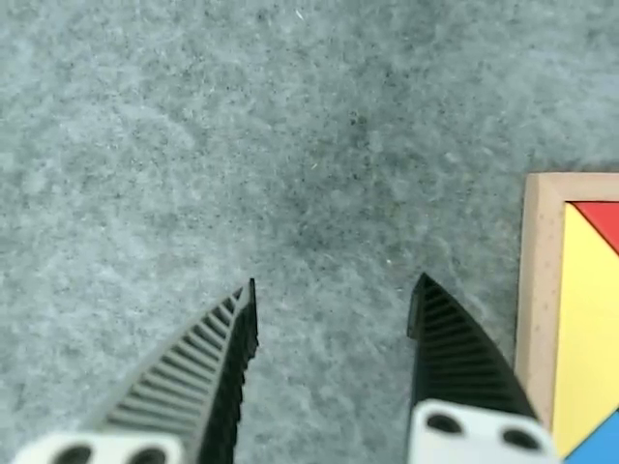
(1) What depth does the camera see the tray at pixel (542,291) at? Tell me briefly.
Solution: 15.6 cm.
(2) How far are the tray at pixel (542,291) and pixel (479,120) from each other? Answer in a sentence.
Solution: They're about 6.5 cm apart.
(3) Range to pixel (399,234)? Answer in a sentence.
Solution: It's 15.9 cm away.
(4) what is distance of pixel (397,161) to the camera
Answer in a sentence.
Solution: The depth is 15.7 cm.
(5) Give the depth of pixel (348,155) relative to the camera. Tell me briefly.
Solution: Estimated at 15.6 cm.
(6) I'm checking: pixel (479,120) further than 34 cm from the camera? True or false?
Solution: false
